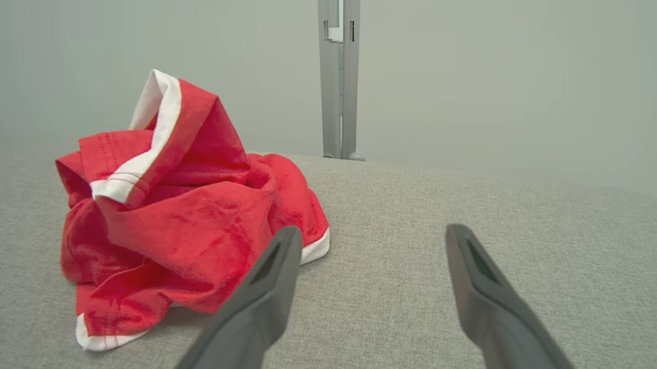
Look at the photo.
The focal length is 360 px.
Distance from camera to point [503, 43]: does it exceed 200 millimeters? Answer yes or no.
Yes
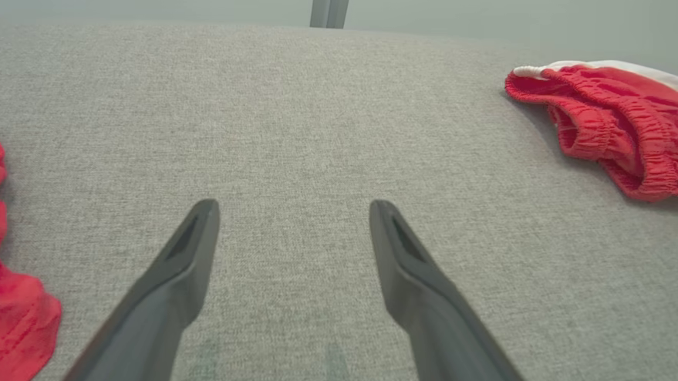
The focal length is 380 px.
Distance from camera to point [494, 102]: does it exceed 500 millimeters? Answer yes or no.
No
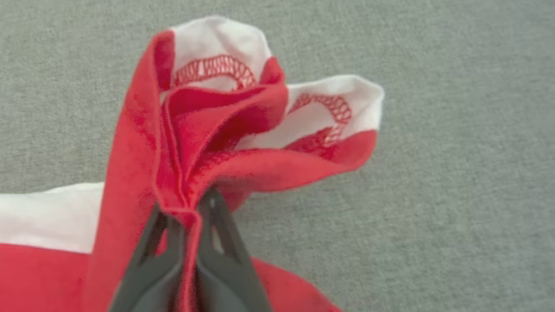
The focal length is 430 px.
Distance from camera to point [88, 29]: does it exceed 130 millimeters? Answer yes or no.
Yes
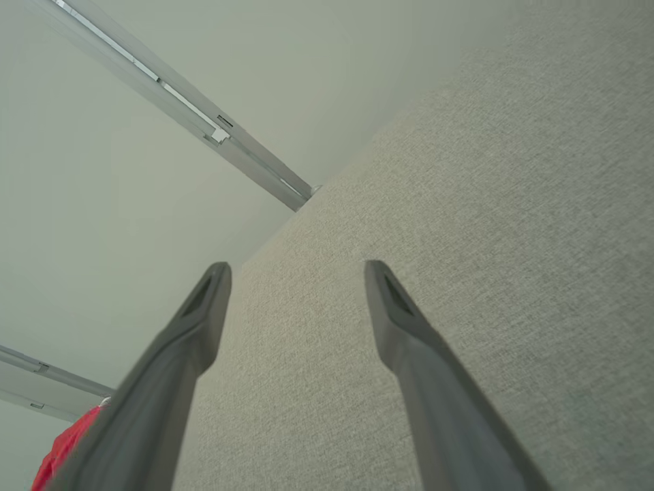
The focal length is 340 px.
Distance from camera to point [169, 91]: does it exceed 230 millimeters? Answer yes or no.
Yes
